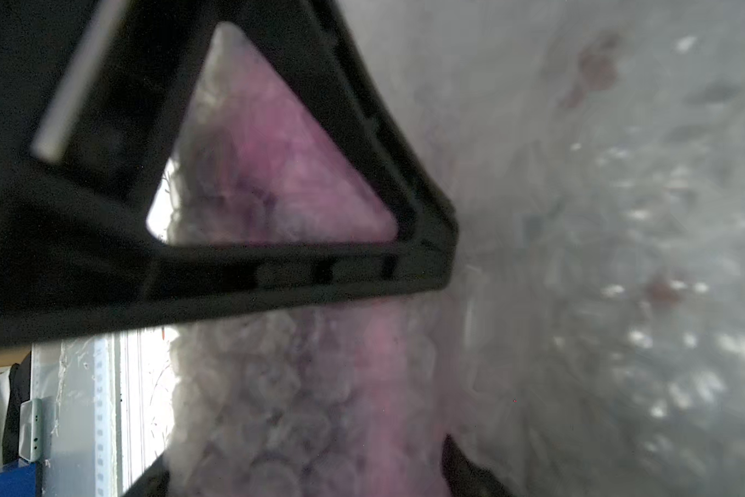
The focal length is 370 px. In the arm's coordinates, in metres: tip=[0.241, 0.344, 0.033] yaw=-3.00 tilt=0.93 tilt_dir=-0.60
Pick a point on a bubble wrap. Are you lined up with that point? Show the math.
Bubble wrap: pixel (620, 84)
Going straight down, the gripper lands at: (381, 440)
Error right in the image ≈ 0.063 m
Error up in the image ≈ 0.081 m
Image right, in the arm's axes = (cos(yaw), sin(yaw)) = (cos(-3.00), sin(-3.00)) = (-0.990, -0.141)
Image up, in the arm's axes = (-sin(yaw), cos(yaw)) = (0.141, -0.990)
Move = error right × image right + error up × image up = 0.063 × (-0.990, -0.141) + 0.081 × (0.141, -0.990) = (-0.051, -0.089) m
Goal = tip + move = (0.241, 0.344) + (-0.051, -0.089) = (0.190, 0.255) m
Distance to move = √((-0.051)² + (-0.089)²) = 0.103 m
Lined up (within 0.02 m)? 0.103 ≥ 0.02, so no
